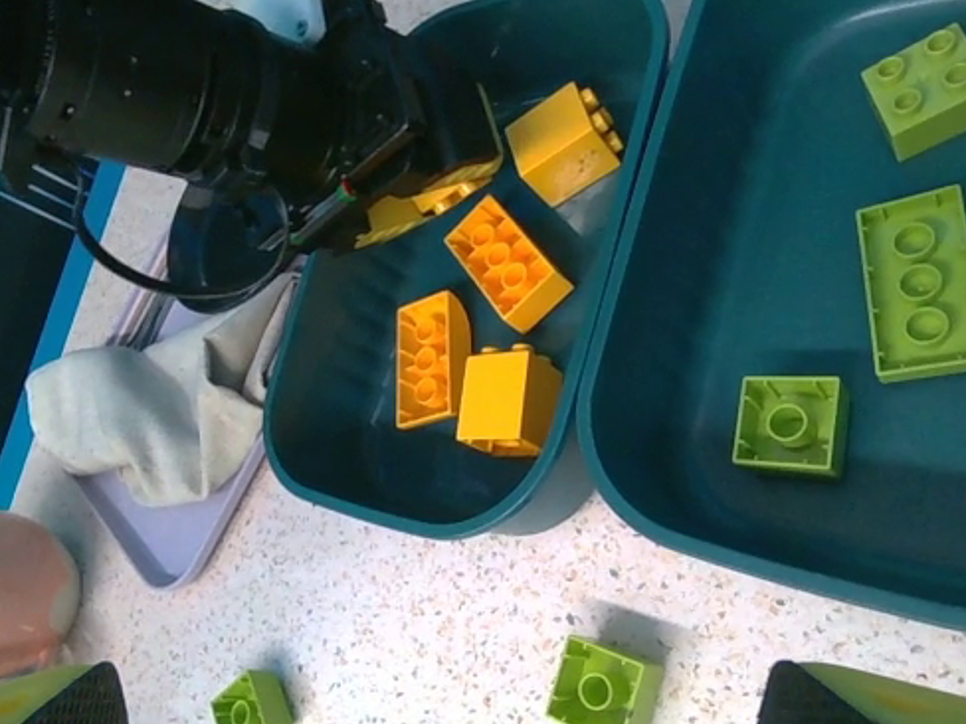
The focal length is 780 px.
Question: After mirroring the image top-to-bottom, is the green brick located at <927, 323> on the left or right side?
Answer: right

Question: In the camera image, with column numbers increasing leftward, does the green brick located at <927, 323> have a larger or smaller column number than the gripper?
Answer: smaller

